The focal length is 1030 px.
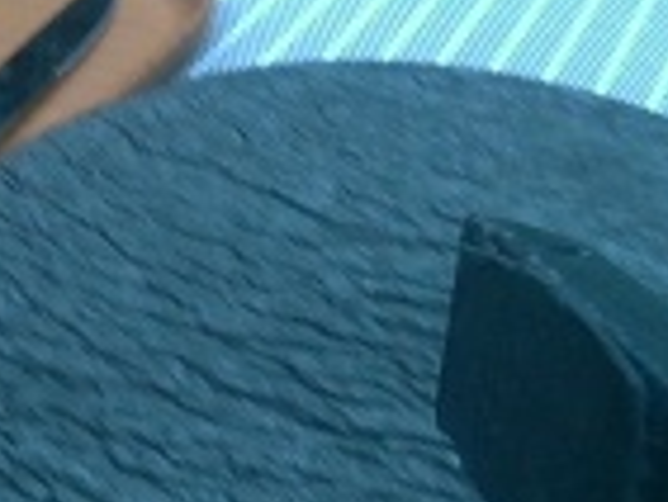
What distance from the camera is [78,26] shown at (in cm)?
26.3

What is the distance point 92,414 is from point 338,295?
0.179 ft

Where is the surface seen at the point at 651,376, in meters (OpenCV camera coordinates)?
(0.022, 0.009, 0.082)

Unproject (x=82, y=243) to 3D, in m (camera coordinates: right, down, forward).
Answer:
(-0.048, -0.001, 0.193)

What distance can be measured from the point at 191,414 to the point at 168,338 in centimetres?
1.6

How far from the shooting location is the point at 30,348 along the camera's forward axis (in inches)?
6.89

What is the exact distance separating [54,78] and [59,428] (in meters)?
0.11

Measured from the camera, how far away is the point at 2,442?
0.16m

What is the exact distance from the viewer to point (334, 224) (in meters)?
0.21

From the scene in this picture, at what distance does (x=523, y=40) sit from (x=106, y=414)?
0.17m

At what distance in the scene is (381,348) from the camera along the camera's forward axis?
0.642 feet

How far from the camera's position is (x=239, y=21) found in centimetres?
28.4

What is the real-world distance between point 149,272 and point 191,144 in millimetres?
34

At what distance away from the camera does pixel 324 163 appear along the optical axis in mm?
220

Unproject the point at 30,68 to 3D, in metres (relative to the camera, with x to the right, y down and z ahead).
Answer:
(-0.074, -0.045, 0.246)

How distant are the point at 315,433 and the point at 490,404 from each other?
0.08 m

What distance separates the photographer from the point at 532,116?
0.23m

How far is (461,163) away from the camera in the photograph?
227 mm
